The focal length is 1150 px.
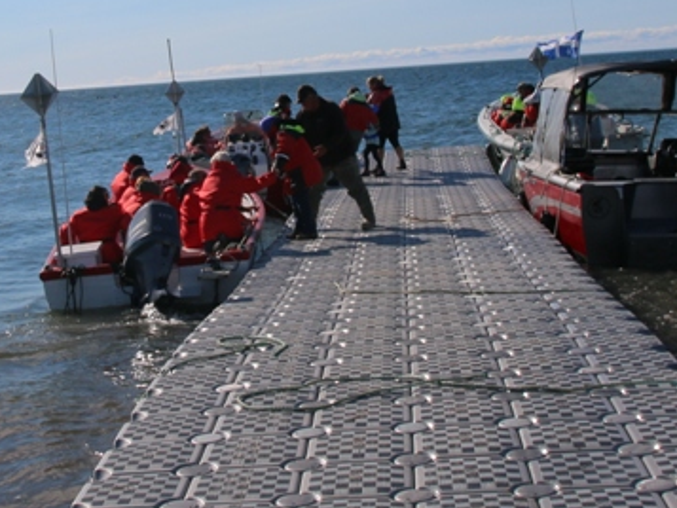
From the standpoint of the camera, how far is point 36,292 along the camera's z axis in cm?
1474

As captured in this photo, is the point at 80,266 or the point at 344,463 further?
the point at 80,266

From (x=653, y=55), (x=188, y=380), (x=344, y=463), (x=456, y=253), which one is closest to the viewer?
(x=344, y=463)

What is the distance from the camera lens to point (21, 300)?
1430cm

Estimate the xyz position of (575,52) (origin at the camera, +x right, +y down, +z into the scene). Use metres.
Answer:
(4.52, -3.90, 22.42)

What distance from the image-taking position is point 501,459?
212 inches

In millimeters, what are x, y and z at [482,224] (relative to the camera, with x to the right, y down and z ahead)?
(1571, -343, 13026)

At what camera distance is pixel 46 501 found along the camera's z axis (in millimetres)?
6884

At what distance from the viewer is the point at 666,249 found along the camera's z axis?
12.2 m

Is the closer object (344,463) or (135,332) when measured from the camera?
(344,463)

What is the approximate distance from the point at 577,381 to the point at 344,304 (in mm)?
2819

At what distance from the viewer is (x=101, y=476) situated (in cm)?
533

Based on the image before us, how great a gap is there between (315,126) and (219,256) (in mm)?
2037

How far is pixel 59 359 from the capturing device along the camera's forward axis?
1080cm

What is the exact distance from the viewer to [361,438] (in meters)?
5.75

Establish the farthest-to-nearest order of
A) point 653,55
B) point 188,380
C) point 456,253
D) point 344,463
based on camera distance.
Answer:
1. point 653,55
2. point 456,253
3. point 188,380
4. point 344,463

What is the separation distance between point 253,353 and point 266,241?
325 inches

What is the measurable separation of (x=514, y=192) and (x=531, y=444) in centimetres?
1132

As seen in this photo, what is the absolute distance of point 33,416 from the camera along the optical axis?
29.2 ft

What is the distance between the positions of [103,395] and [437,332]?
299cm

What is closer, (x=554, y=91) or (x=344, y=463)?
(x=344, y=463)

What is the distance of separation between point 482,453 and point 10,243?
15864mm

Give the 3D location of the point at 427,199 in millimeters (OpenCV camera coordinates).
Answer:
(1154, -730, 15446)
